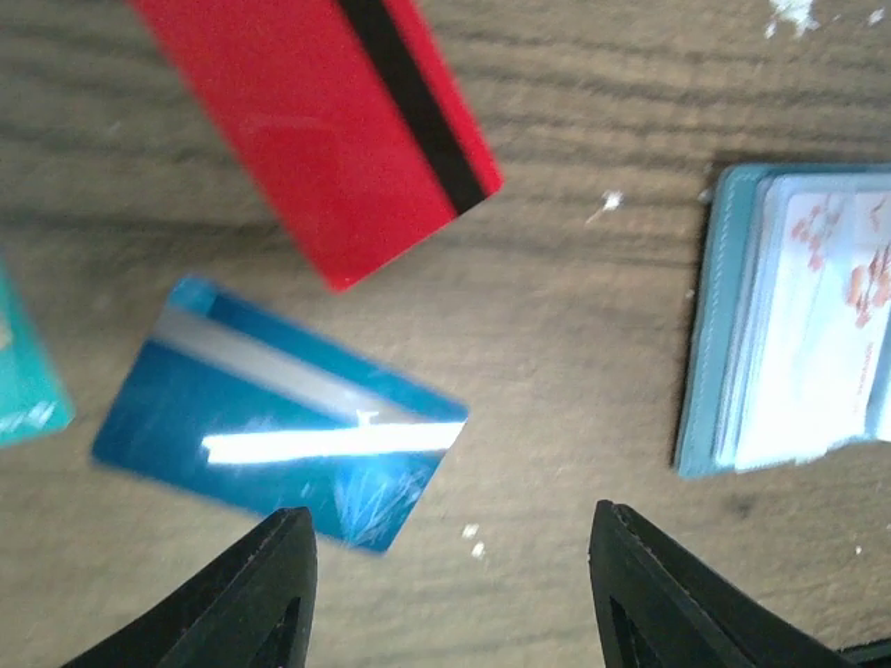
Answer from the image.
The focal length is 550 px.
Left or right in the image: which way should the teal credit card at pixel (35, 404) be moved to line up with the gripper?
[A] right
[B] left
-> A
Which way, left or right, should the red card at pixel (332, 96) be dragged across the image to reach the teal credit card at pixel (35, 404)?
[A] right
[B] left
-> B
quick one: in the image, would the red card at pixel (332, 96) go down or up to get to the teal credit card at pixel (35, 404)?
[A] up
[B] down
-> B
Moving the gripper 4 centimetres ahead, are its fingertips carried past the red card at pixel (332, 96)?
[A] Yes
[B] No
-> B
